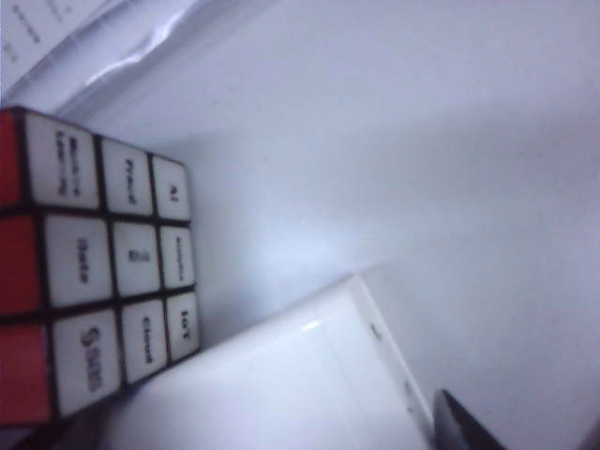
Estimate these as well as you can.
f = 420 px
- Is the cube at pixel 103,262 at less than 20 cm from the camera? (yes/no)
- yes
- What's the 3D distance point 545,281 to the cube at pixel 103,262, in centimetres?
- I get 10.6 cm.
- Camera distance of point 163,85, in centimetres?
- It's roughly 13.1 cm from the lens.
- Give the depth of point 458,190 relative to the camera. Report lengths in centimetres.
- The camera is 11.4 cm from point 458,190.
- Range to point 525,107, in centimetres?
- Maybe 11.1 cm.
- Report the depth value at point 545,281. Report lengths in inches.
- Maybe 4.3 in.
